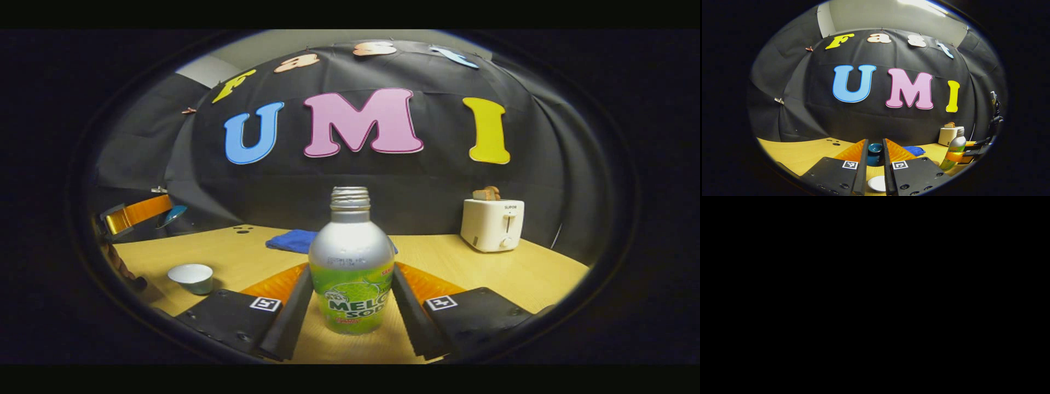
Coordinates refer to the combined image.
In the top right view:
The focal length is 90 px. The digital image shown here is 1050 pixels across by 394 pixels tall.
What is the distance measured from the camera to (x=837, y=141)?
56.3cm

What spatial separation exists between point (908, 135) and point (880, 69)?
581mm

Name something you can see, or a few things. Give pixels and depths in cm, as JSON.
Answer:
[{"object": "teal lid", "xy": [875, 154], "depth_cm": 10.0}]

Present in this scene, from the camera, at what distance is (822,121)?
58.1cm

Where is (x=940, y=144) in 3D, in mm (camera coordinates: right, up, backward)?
(509, -394, -468)

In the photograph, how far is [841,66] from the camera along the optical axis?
0.626 meters

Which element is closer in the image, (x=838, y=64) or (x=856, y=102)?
(x=856, y=102)

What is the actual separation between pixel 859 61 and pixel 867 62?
0.068 metres

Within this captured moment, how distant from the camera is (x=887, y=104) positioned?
0.559 m

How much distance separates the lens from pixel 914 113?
54.3 cm

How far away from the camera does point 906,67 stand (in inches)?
23.64

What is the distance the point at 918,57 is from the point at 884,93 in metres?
0.490

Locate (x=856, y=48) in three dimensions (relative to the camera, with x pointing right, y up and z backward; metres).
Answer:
(-0.179, 0.559, -0.661)

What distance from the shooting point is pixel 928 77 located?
56.5 cm

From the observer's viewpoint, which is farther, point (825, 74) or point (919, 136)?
point (825, 74)

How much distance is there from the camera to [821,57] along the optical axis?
2.144 feet

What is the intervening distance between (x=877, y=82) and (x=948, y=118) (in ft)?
2.137
